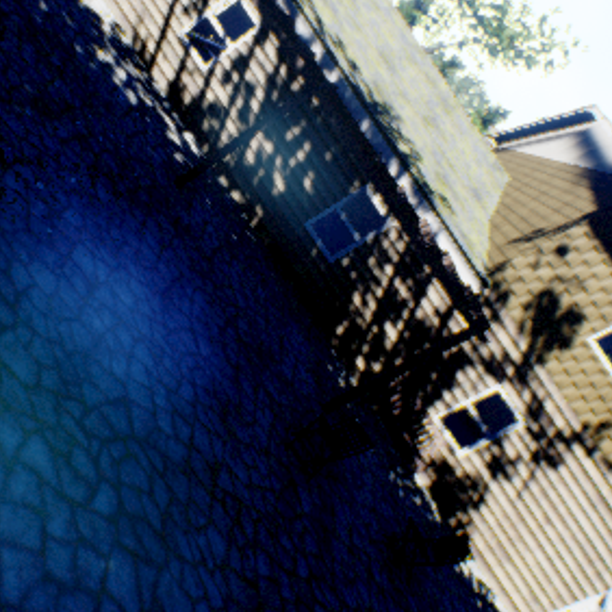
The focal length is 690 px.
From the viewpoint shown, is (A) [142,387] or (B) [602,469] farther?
(B) [602,469]

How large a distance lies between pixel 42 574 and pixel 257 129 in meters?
8.33

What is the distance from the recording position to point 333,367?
588 inches

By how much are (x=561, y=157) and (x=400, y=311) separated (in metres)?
9.70

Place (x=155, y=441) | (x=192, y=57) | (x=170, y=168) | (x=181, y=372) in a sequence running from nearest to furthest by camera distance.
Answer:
(x=155, y=441) → (x=181, y=372) → (x=170, y=168) → (x=192, y=57)

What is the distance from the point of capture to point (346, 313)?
15606 mm

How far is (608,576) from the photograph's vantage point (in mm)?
16446

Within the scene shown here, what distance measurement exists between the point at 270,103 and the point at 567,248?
21.9ft

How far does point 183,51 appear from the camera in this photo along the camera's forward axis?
47.5ft

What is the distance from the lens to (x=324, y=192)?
1496 cm

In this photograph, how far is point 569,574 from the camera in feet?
54.3

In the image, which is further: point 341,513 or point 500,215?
point 500,215

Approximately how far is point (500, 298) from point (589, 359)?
2.09 metres

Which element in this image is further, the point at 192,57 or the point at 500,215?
the point at 500,215

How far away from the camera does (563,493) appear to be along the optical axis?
16095 mm

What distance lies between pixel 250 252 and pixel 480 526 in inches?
312

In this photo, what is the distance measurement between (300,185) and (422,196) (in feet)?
8.32

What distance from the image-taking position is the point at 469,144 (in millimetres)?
21996

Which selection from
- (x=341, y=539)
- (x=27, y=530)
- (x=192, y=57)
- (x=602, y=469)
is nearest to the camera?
(x=27, y=530)

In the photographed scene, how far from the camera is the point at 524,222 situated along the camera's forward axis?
56.6 ft

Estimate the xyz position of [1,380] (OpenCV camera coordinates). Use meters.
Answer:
(-2.51, 0.61, 5.51)

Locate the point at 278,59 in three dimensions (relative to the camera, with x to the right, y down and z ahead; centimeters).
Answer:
(-59, -526, 1432)

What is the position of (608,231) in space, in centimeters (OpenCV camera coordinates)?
(583, -157, 1457)
